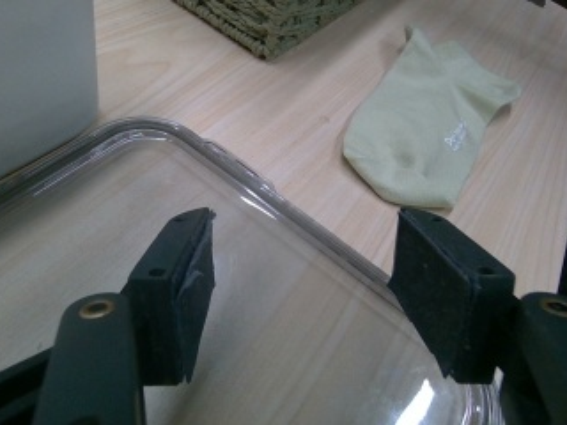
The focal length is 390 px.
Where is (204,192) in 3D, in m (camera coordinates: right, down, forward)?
(-0.035, -0.009, 0.170)

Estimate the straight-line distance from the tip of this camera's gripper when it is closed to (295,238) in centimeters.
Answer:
5.7

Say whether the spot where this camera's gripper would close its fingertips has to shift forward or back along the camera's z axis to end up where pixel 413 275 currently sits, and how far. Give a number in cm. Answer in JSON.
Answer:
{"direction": "back", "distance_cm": 1.8}

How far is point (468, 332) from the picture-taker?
0.076m

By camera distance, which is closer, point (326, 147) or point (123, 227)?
point (123, 227)

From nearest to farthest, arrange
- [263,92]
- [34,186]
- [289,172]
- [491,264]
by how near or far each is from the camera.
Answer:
[491,264], [34,186], [289,172], [263,92]

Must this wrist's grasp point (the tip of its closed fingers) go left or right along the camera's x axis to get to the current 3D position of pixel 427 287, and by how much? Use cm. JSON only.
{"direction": "right", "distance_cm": 2.8}

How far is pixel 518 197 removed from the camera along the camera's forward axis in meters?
0.233

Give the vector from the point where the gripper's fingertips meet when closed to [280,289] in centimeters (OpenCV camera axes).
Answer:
(-0.6, 2.4, 4.2)

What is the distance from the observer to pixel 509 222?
21.8 cm

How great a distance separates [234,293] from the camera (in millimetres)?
149

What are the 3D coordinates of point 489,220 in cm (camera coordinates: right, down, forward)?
(11.3, 0.4, 21.5)

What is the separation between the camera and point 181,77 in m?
0.209

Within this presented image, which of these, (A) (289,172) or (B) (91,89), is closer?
(B) (91,89)

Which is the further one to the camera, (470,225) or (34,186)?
(470,225)

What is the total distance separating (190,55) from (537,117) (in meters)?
0.253

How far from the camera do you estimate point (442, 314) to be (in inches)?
3.31

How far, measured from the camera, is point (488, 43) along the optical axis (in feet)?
1.103

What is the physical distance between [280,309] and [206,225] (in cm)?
6.8

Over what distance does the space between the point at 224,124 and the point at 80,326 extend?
0.153m

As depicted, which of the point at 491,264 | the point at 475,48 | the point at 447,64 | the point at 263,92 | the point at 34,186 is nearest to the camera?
the point at 491,264

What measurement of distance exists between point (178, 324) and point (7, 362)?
0.085 metres

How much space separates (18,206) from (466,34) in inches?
14.03

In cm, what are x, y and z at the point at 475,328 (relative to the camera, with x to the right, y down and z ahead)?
(3.7, 2.2, 7.5)

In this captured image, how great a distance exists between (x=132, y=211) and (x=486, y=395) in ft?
0.513

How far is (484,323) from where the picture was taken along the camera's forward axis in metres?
0.075

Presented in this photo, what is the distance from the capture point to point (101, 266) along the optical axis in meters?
0.140
